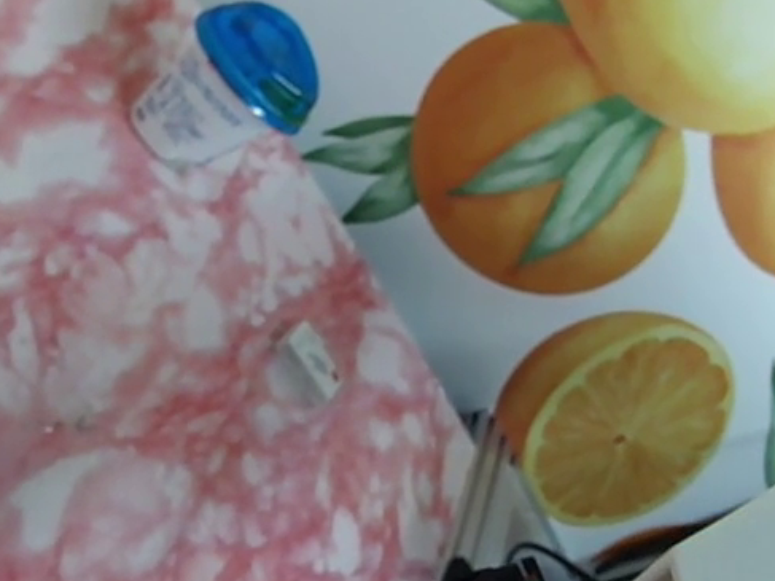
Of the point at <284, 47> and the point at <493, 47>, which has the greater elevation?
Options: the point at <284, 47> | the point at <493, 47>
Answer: the point at <493, 47>
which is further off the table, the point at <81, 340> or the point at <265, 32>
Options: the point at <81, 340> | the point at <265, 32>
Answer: the point at <265, 32>
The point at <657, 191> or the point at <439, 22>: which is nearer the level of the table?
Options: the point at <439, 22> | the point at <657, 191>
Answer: the point at <439, 22>
